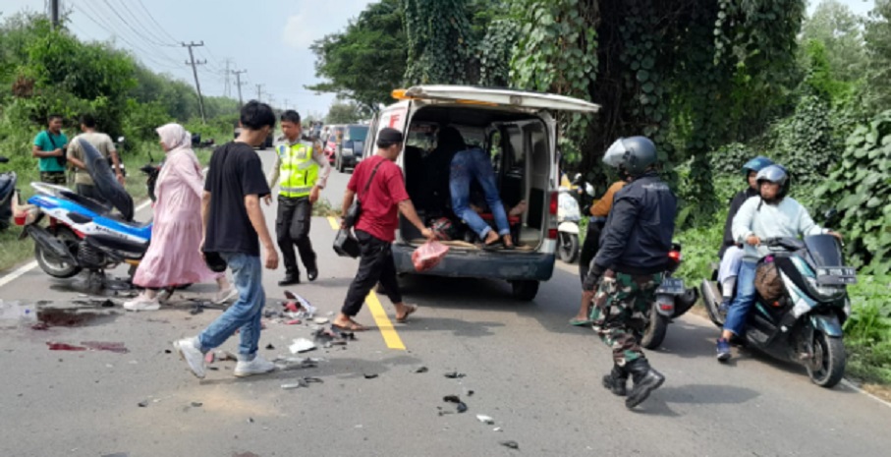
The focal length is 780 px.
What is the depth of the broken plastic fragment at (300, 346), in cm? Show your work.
Endpoints: (288, 347), (315, 343)
Real span ≈ 22.1 cm
Span in pixels = sqrt((315 - 288)^2 + (347 - 343)^2) = 27 px
Distance = focal length * real span / span in pixels = 780 * 22.1 / 27 = 638.4 cm
